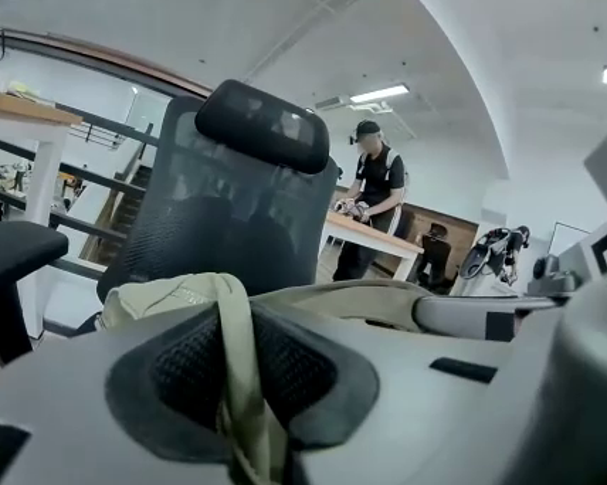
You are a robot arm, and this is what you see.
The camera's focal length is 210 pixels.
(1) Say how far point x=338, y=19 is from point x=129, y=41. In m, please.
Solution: 4.37 m
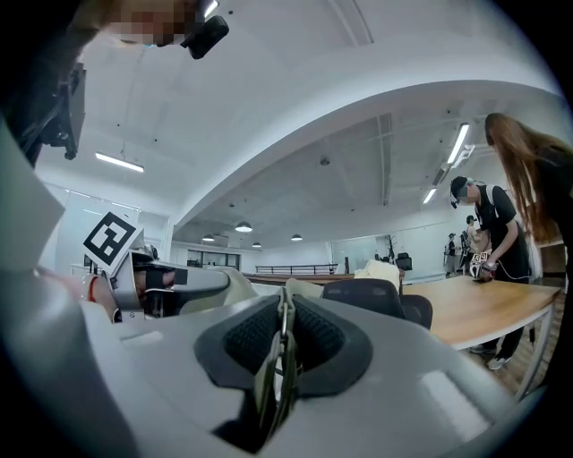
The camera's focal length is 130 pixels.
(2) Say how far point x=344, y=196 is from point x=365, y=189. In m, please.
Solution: 0.73 m
